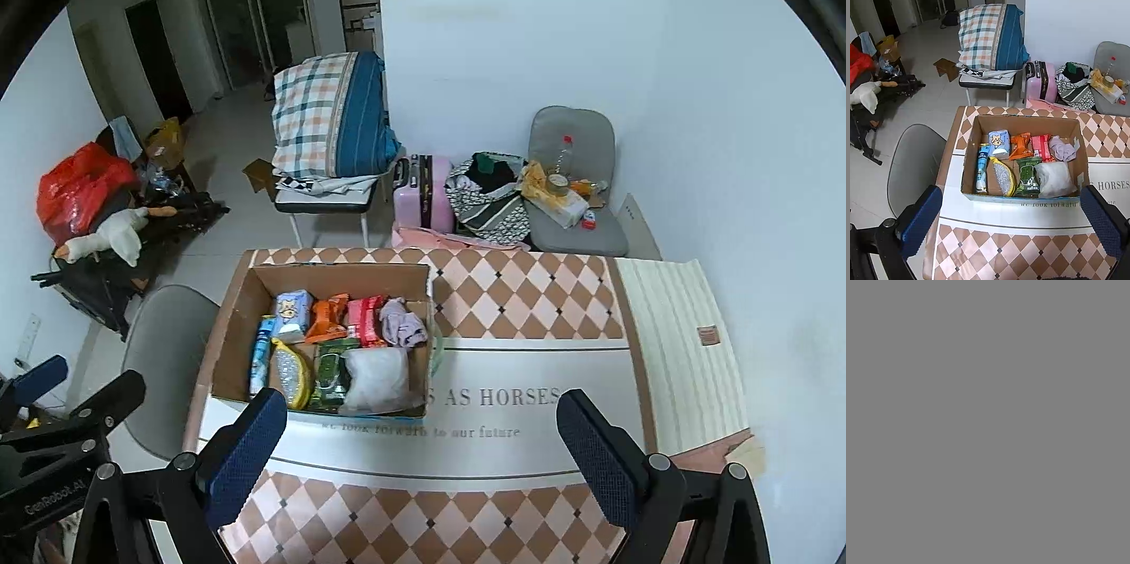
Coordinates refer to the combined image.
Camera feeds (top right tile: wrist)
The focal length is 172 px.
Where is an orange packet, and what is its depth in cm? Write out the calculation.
Location: (1022, 145)
Edges: (1018, 134), (1021, 158)
Apparent size = √((1021 − 1018)² + (158 − 134)²) = 24 px
Real size ≈ 7.4 cm
Depth = focal length × real size / apparent size = 172 × 7.4 / 24 = 53.0 cm
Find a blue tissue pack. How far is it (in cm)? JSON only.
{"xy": [999, 140], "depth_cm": 54.4}
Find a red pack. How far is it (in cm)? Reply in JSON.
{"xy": [1040, 147], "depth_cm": 52.3}
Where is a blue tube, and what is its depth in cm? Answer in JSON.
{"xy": [981, 170], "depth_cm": 49.2}
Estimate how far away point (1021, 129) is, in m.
0.556
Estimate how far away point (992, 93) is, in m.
1.676
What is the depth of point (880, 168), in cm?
123.7
